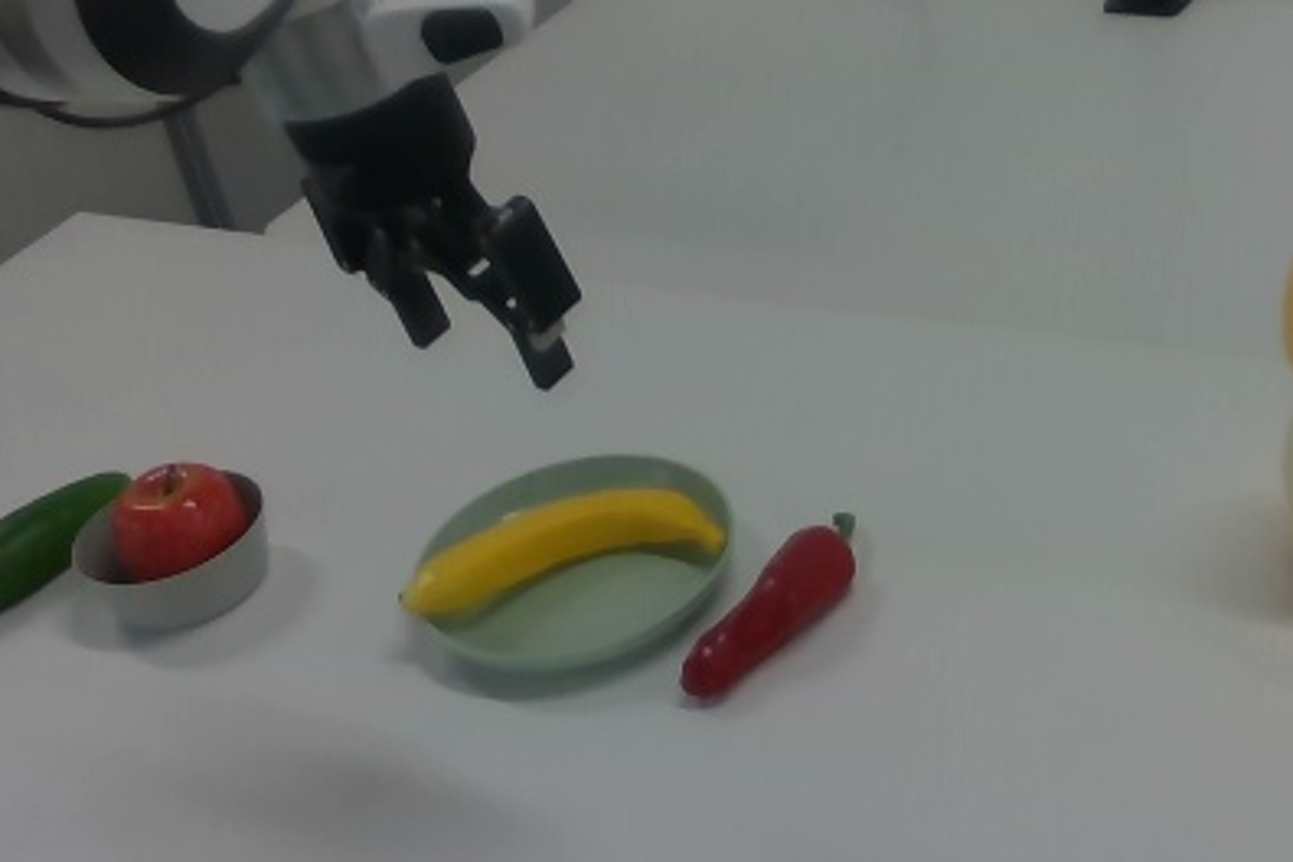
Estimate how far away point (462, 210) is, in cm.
89.7
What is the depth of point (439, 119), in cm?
87.5
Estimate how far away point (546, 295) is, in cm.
91.1
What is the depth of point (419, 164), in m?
0.872
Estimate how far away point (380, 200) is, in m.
0.876
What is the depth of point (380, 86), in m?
0.840
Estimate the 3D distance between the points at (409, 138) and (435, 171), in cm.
2.1
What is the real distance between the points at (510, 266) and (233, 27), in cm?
18.1
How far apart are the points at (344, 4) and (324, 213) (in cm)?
16.9
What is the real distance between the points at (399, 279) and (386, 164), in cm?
12.5
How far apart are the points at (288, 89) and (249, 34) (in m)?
0.088
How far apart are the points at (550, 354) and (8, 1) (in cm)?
29.5
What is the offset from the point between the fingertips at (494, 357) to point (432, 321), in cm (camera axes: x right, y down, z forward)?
-3.5, -1.9, 2.1
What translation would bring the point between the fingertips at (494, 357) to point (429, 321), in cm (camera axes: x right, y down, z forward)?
-3.7, -1.9, 1.9
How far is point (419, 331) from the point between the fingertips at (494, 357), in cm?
4.6
